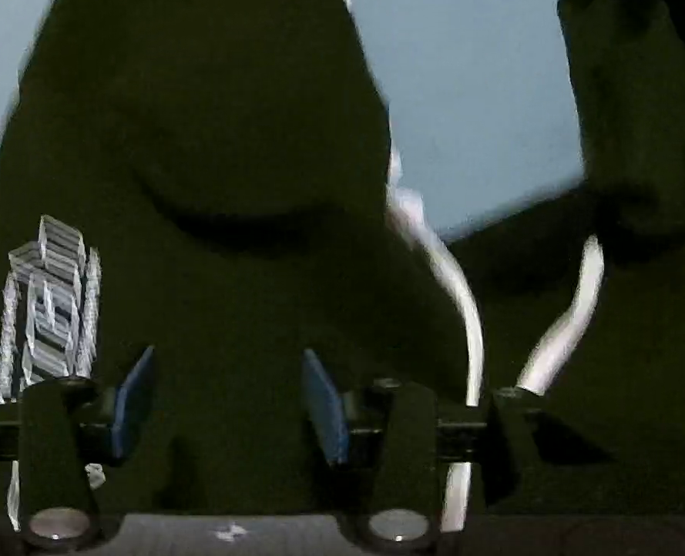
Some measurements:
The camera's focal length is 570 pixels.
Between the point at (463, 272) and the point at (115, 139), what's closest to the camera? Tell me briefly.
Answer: Should be the point at (463, 272).
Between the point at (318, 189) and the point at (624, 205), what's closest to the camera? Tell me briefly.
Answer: Should be the point at (624, 205).
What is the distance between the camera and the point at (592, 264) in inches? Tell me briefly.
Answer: About 8.7 in from the camera.
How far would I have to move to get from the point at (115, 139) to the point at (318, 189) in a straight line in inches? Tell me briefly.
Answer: Close to 4.7 in.
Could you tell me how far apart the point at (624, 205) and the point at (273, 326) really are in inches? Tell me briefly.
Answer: Approximately 6.0 in.
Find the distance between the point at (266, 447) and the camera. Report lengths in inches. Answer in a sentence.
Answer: Its depth is about 8.2 in.
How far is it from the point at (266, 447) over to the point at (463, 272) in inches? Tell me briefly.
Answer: 4.0 in
